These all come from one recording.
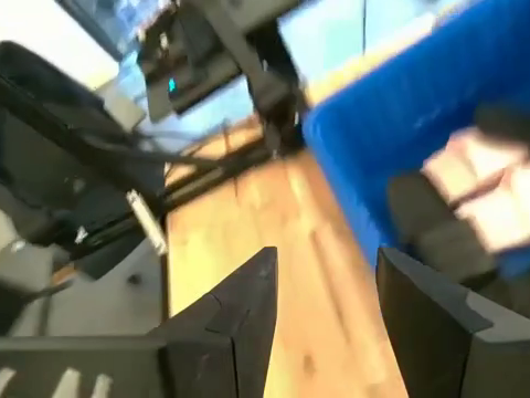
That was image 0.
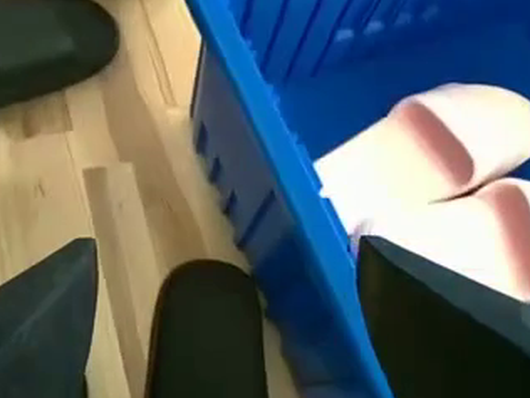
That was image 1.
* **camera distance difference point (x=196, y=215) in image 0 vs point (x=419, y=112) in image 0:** 0.265m.
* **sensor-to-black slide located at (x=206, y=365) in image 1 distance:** 0.389m.
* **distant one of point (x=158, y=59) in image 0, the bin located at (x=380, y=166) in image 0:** Point (x=158, y=59) in image 0.
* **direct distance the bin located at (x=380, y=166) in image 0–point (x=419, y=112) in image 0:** 0.116m.
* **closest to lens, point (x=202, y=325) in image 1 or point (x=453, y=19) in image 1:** Point (x=202, y=325) in image 1.
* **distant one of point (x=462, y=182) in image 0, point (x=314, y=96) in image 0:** Point (x=314, y=96) in image 0.
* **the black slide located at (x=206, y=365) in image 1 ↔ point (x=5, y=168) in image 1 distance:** 0.234m.
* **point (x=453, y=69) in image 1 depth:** 0.594m.
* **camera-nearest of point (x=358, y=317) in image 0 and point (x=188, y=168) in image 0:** Point (x=358, y=317) in image 0.
